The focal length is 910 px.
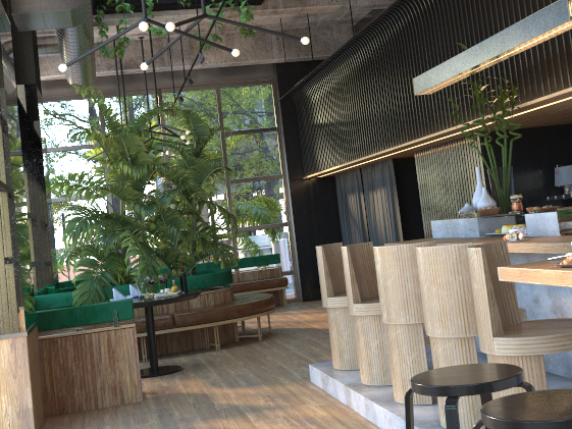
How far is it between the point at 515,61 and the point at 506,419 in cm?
508

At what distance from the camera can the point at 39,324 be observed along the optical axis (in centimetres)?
760

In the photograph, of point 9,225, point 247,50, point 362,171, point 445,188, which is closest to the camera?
point 9,225

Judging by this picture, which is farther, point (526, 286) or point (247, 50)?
point (247, 50)

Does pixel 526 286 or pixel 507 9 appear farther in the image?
pixel 507 9

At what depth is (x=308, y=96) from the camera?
14333 mm

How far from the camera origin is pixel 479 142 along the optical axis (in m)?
9.33

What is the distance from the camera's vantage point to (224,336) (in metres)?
10.9

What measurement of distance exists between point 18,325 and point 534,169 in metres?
5.48

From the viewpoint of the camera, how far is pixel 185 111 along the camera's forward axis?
38.3 ft

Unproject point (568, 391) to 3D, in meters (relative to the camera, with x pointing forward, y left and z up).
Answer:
(2.88, -0.89, -0.56)

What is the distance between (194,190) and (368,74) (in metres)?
2.58

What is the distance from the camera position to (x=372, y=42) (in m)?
10.7

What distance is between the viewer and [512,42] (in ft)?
19.5

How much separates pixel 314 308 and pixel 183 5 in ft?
17.4

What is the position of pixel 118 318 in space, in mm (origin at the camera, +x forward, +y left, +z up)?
(7723, 1395, -862)

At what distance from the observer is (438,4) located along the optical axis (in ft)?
28.2

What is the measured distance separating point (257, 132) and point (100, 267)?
211 inches

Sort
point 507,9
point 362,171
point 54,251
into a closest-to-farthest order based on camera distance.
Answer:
1. point 507,9
2. point 54,251
3. point 362,171

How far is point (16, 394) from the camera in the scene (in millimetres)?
6556

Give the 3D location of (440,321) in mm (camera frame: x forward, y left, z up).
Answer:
(4790, -816, -558)

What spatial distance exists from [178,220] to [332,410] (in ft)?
17.1

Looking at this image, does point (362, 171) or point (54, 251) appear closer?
point (54, 251)
